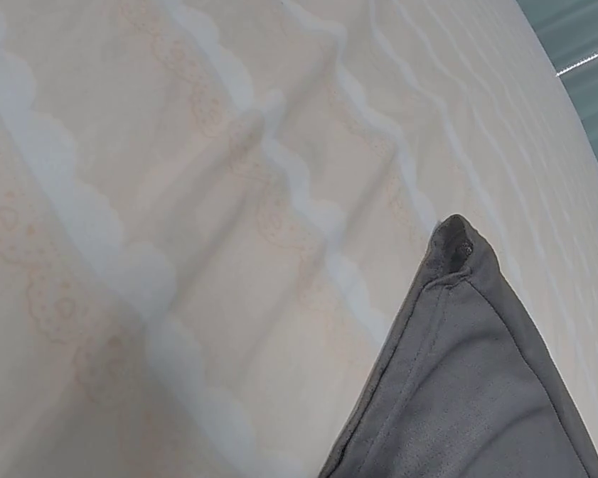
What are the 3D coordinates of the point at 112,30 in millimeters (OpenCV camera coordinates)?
(-72, -81, 133)

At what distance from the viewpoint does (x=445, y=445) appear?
142 mm

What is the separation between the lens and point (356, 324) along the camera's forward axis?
148mm

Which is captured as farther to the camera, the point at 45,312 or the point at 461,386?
the point at 461,386

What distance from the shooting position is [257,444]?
105mm

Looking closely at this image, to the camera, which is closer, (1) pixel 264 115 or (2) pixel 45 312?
(2) pixel 45 312

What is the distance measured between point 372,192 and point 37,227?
0.14 m

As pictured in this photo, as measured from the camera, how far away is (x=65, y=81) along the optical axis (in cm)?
11.5

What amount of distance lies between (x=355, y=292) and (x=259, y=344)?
0.05 meters

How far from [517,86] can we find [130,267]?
1.829ft

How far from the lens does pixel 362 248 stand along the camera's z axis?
0.17 m

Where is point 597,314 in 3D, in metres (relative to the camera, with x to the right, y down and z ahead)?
(0.407, 0.084, 0.397)

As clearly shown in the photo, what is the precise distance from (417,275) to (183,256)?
0.384ft

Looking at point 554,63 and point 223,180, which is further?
point 554,63

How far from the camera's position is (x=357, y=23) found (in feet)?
0.79

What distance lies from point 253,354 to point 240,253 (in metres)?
0.04

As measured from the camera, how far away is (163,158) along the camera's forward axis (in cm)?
12.6

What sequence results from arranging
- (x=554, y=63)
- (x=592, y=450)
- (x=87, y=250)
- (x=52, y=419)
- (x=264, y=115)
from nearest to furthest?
(x=52, y=419), (x=87, y=250), (x=264, y=115), (x=592, y=450), (x=554, y=63)

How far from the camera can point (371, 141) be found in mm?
198

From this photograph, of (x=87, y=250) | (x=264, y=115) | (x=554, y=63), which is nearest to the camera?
(x=87, y=250)

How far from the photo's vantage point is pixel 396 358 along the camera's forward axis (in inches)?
5.88

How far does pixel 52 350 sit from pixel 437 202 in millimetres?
204

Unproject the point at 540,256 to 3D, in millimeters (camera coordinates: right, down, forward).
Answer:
(223, 7, 303)
